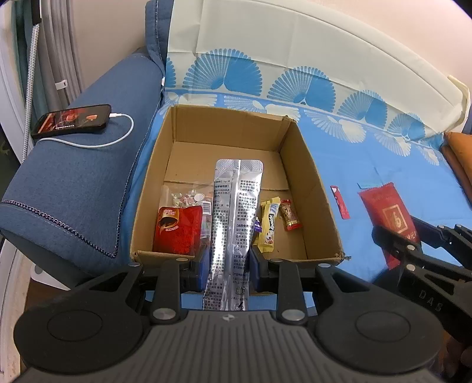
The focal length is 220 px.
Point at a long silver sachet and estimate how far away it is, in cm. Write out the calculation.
Pixel: (236, 218)
Opposite edges: (211, 233), (251, 237)
Span in pixels = √((251 − 211)² + (237 − 233)²) = 40 px
Real span ≈ 2.9 cm
Depth = focal length × real span ÷ span in pixels = 220 × 2.9 ÷ 40 = 15.9 cm
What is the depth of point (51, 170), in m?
0.243
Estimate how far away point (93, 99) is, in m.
0.374
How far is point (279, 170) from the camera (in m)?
0.492
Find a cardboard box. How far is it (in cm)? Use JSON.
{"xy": [319, 206], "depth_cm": 34.4}
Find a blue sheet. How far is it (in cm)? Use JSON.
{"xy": [369, 165], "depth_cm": 61.0}
